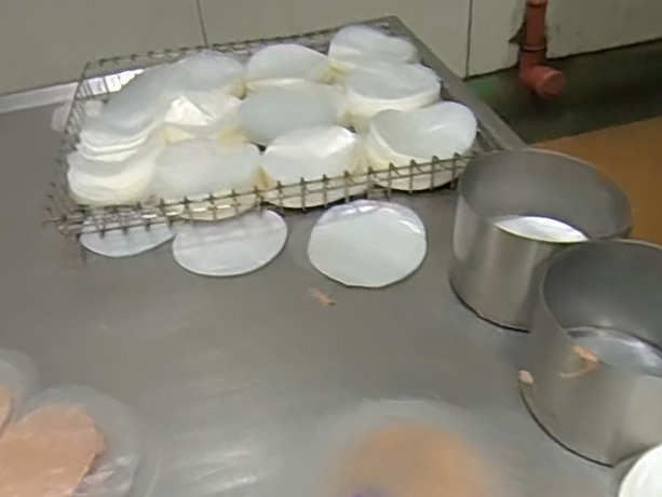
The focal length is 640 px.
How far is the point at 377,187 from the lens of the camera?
0.755 meters

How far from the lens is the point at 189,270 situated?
2.240 ft

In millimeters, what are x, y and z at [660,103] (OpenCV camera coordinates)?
(1190, -525, 2326)

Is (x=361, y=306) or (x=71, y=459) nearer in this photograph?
(x=71, y=459)

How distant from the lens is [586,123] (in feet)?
7.944

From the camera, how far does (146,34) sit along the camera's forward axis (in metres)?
2.083

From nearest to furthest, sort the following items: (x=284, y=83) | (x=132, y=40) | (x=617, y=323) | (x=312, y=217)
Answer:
1. (x=617, y=323)
2. (x=312, y=217)
3. (x=284, y=83)
4. (x=132, y=40)

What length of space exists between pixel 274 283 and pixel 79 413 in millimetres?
223

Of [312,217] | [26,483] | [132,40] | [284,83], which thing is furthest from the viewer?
[132,40]

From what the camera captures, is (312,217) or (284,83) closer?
(312,217)

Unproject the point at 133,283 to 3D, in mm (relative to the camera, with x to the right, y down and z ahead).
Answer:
(-209, 37, 680)

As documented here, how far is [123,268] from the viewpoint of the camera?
705 millimetres

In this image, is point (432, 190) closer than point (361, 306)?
No

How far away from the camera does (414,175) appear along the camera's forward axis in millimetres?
738

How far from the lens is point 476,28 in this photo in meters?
2.228

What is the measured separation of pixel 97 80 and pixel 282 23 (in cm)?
142.1

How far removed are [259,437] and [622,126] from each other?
2273 mm

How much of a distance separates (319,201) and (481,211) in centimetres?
19.3

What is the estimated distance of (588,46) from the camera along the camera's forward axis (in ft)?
7.897

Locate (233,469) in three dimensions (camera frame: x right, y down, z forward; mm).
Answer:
(-75, 170, 496)

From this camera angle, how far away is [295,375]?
0.567 m

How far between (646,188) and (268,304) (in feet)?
6.604

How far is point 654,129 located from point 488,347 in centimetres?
205.4
